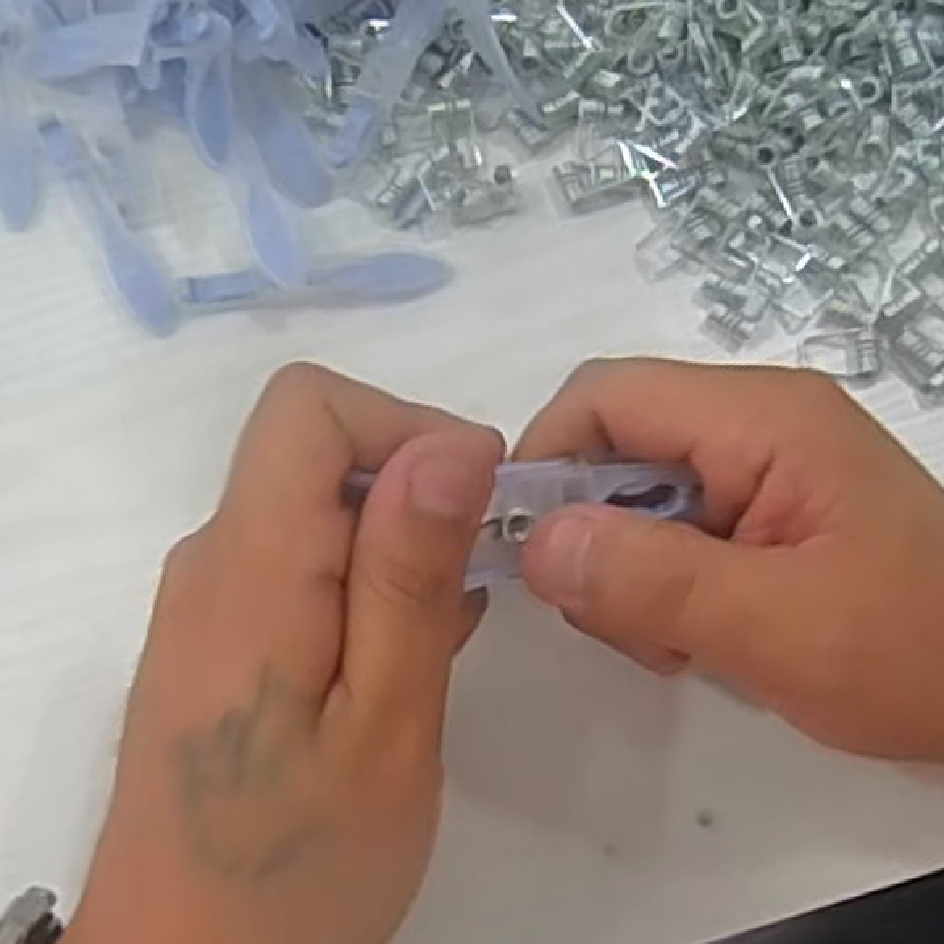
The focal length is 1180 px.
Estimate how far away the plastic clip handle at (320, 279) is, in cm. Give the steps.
Endpoints: (182, 295), (451, 272)
Actual size: about 7.8 cm
Size in pixels = sqrt((451 - 182)^2 + (295 - 272)^2) = 270 px
Distance = focal length * actual size / size in pixels = 1180 * 7.8 / 270 = 34.1 cm
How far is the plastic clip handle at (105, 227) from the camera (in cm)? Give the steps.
Endpoints: (44, 123), (173, 329)
Actual size: about 7.2 cm
Size in pixels = sqrt((173 - 44)^2 + (329 - 123)^2) = 243 px
Distance = focal length * actual size / size in pixels = 1180 * 7.2 / 243 = 35.0 cm
